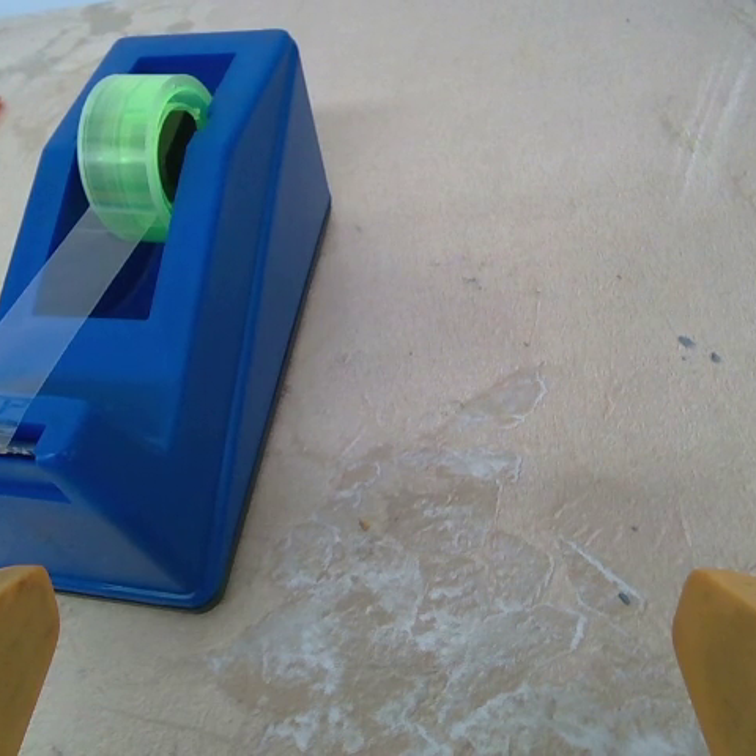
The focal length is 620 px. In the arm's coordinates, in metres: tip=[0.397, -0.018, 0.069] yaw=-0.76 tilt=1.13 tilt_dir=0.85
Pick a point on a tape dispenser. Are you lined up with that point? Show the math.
Tape dispenser: pixel (224, 396)
Spot straight below the gripper: (388, 679)
Offset right in the picture ≈ -0.036 m
Offset up in the picture ≈ 0.055 m
Picture right, in the arm's axes = (cos(yaw), sin(yaw)) = (cos(-0.76), sin(-0.76)) = (0.725, -0.689)
Picture up, in the arm's axes = (-sin(yaw), cos(yaw)) = (0.689, 0.725)
Move = offset right × picture right + offset up × picture up = -0.036 × (0.725, -0.689) + 0.055 × (0.689, 0.725) = (0.012, 0.065) m
Target = tip + move = (0.397, -0.018) + (0.012, 0.065) = (0.409, 0.047) m
Distance to move = √(0.012² + 0.065²) = 0.066 m
Lined up (within 0.02 m)? 0.066 ≥ 0.02, so no
